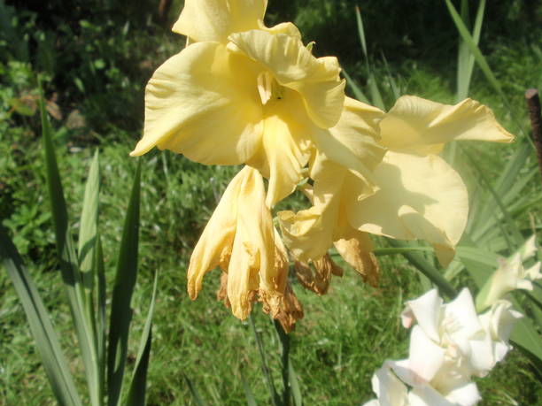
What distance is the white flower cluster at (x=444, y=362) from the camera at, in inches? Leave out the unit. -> 27.6
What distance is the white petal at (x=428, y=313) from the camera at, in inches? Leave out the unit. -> 28.2
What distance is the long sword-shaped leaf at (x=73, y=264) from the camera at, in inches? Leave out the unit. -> 42.3
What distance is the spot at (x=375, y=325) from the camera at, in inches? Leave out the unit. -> 55.5
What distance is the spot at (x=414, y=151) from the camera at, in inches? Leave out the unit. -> 28.1
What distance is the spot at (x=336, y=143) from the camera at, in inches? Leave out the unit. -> 25.5
